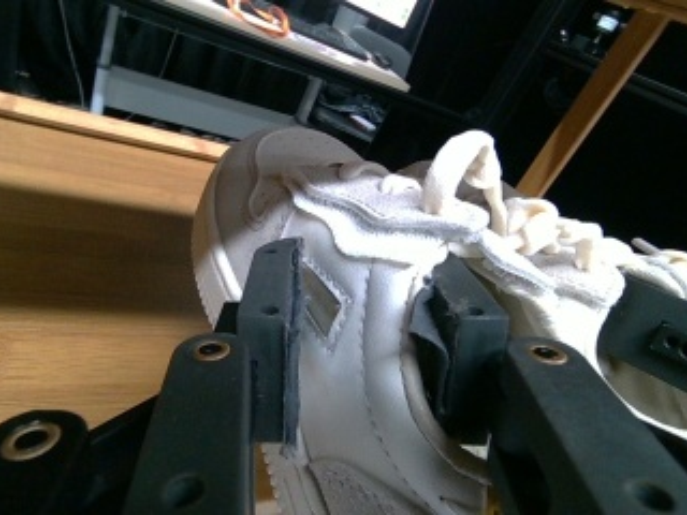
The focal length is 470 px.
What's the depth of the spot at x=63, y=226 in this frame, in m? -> 0.180 m
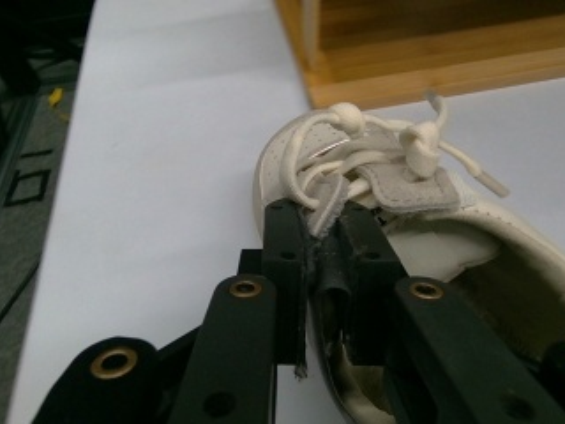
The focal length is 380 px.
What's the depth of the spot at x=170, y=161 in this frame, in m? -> 0.232 m
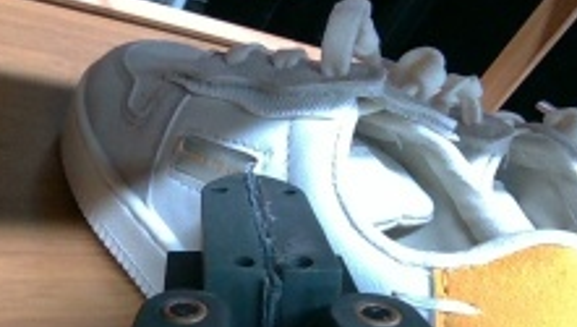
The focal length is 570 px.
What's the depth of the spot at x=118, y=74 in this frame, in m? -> 0.168 m
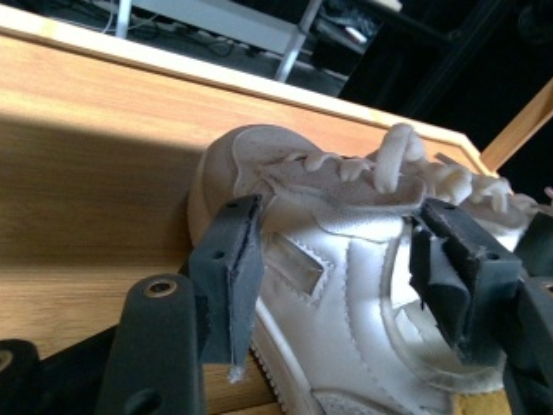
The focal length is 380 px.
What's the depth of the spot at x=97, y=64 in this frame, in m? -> 0.208 m
